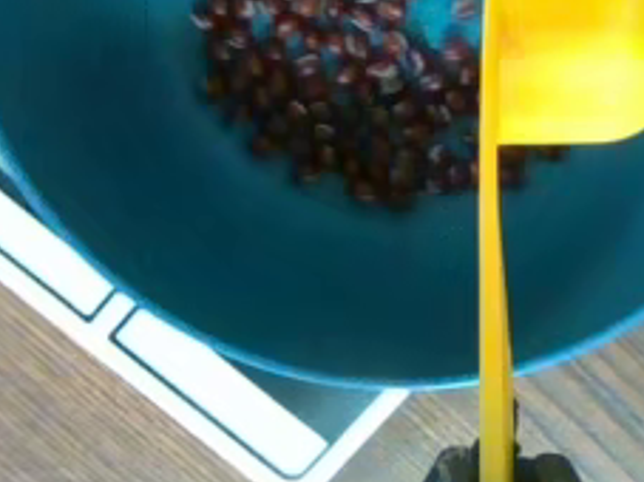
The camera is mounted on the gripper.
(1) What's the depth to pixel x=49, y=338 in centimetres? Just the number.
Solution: 29.5
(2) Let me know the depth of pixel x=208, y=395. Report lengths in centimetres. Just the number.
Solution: 27.7
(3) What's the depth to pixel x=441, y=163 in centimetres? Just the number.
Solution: 23.6
